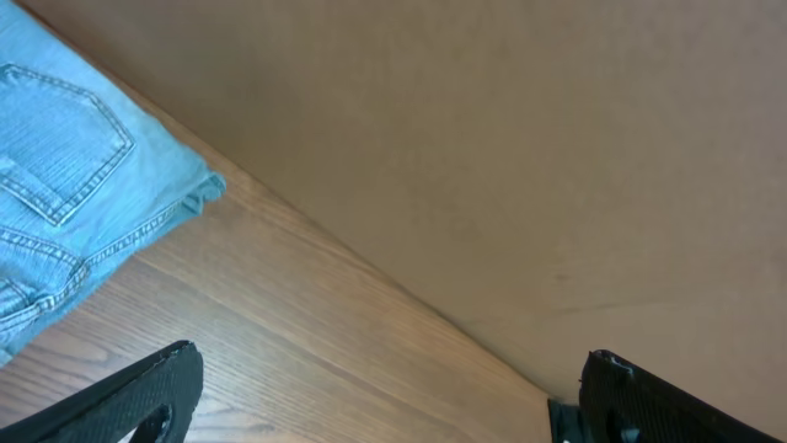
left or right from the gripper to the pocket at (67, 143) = left
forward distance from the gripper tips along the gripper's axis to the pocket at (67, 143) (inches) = 11
